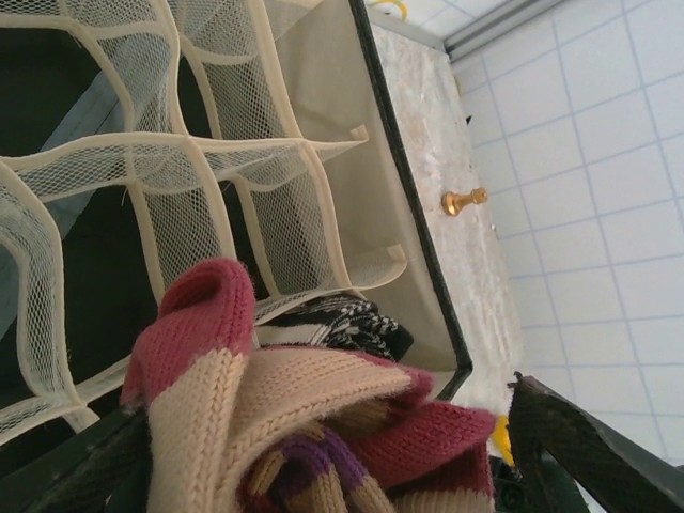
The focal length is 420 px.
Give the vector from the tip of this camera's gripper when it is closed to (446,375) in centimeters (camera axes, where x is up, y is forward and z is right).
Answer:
(-3.7, 15.3, 6.1)

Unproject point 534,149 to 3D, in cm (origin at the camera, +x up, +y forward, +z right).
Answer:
(15.9, 60.6, 28.2)

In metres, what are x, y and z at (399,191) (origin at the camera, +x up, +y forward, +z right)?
(0.040, 0.255, 0.035)

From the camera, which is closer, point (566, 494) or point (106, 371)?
point (566, 494)

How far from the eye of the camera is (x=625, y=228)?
54.9 centimetres

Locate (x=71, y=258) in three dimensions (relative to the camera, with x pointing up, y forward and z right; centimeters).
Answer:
(0.0, 20.2, -13.1)

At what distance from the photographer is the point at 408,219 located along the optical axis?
0.257 metres

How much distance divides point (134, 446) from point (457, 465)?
0.212 ft

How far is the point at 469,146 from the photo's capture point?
22.67 inches

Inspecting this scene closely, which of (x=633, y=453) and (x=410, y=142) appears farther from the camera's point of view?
(x=410, y=142)

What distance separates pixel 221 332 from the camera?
8.0 cm

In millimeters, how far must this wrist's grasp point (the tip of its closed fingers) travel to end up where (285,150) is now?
161

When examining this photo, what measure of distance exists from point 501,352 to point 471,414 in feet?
1.576

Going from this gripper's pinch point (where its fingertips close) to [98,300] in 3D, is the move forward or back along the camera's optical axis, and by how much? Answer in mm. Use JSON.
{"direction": "forward", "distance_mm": 111}

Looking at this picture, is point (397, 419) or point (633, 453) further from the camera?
point (397, 419)

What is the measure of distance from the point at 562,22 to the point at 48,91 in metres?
0.611

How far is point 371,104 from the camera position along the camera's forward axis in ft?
0.819

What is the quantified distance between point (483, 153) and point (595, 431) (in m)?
0.645

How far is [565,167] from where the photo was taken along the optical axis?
0.583 meters

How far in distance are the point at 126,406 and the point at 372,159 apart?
211 mm

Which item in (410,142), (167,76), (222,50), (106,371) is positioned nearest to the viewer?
(167,76)

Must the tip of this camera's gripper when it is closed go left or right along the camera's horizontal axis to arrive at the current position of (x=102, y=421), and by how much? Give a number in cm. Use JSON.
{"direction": "left", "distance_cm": 4.3}

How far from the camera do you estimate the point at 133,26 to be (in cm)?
18.3

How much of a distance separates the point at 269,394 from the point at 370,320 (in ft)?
0.444

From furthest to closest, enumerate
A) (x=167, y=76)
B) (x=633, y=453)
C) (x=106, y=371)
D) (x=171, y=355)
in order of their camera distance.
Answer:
1. (x=106, y=371)
2. (x=167, y=76)
3. (x=171, y=355)
4. (x=633, y=453)

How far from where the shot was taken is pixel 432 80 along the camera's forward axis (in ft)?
1.742

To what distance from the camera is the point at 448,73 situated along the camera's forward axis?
1.876 ft
